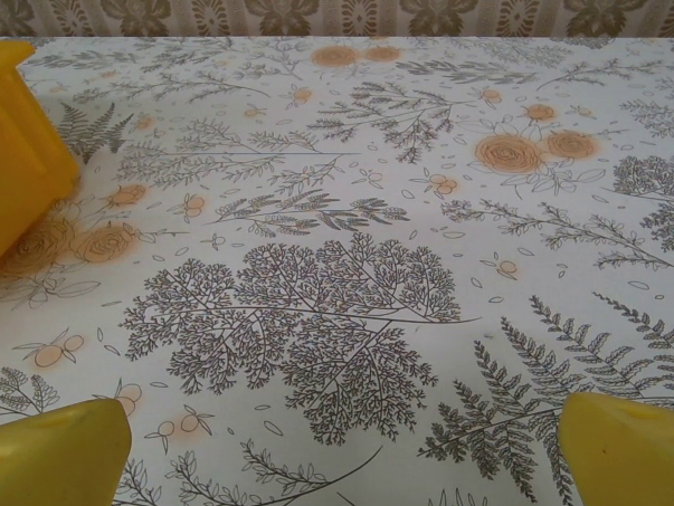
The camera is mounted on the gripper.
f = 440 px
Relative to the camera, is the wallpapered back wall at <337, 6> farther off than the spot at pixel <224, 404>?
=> Yes
